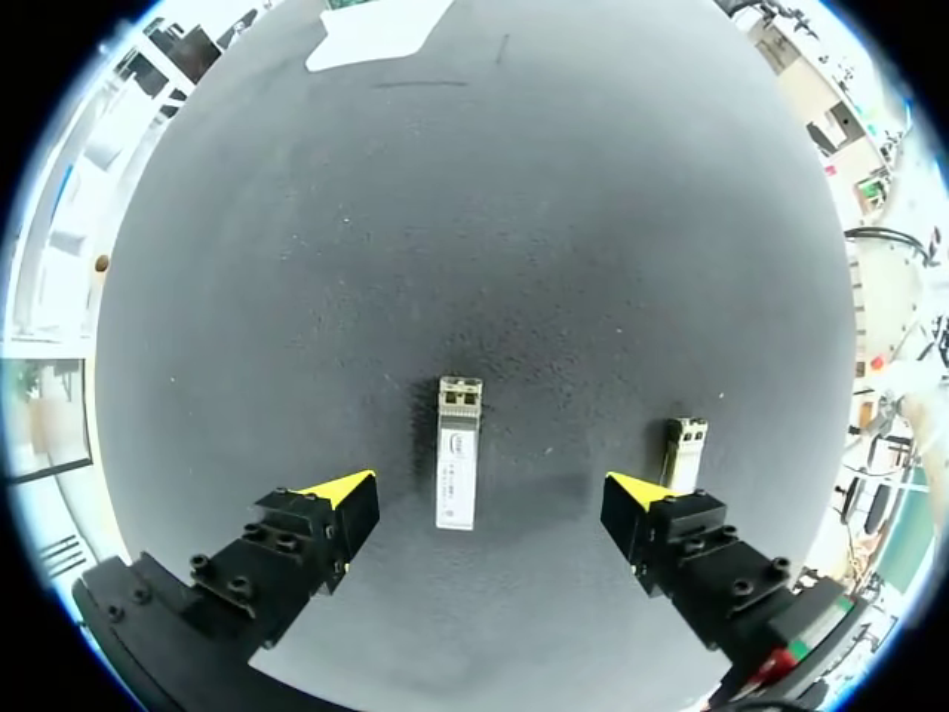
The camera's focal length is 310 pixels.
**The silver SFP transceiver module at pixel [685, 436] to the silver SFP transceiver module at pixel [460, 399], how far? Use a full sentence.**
The estimated distance from the silver SFP transceiver module at pixel [460, 399] to the silver SFP transceiver module at pixel [685, 436] is 92 millimetres.

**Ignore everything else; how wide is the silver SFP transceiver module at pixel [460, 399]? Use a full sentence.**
The span of the silver SFP transceiver module at pixel [460, 399] from edge to edge is 13 millimetres.

